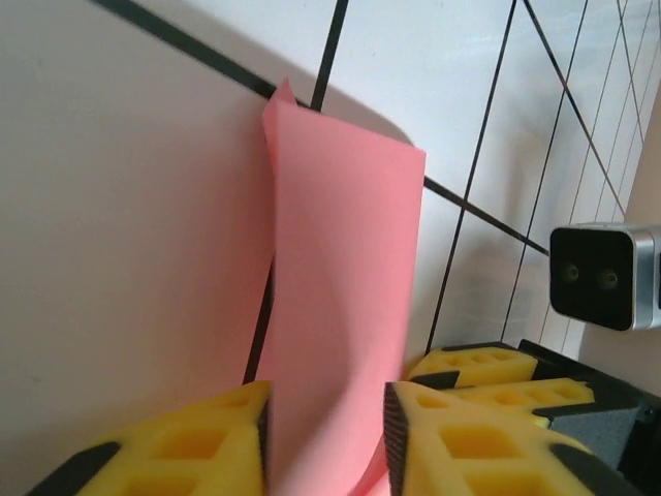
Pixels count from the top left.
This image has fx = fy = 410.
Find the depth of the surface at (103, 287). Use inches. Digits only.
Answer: 3.0
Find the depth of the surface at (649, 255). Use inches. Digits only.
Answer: 6.0
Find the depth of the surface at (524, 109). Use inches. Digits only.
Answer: 8.3
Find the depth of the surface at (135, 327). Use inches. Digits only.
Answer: 3.2
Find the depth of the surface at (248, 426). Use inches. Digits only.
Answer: 2.7
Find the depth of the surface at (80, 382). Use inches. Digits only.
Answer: 3.0
